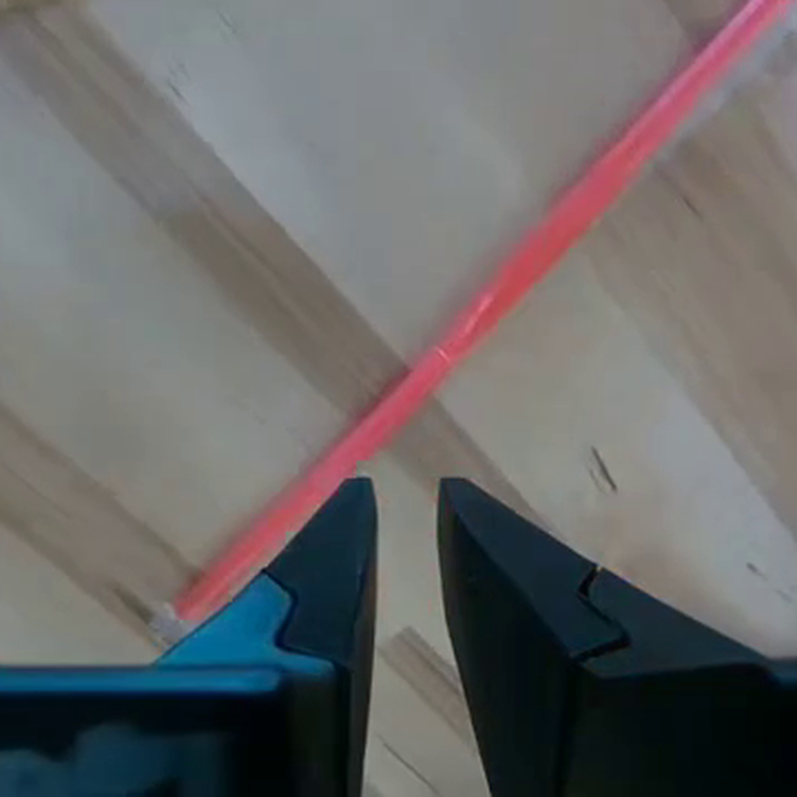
[request] Across and up/down, how far is the thin red straw at pixel (519, 271) from where the TCP is pointing?
[reply] The lateral and vertical move bringing the gripper in line with the thin red straw at pixel (519, 271) is 1.0 inches to the right and 1.0 inches up.
[request] Is the thin red straw at pixel (519, 271) beyond where the jaws end up after a 1.7 inches advance along their pointing direction? Return a boolean.
[reply] True
